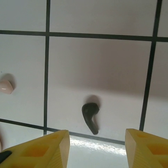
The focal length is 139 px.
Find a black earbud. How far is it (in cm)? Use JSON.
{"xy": [90, 117], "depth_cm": 12.9}
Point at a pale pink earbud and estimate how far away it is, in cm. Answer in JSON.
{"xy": [2, 87], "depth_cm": 14.3}
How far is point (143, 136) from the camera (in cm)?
7.7
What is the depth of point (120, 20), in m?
0.121
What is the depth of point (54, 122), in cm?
14.8
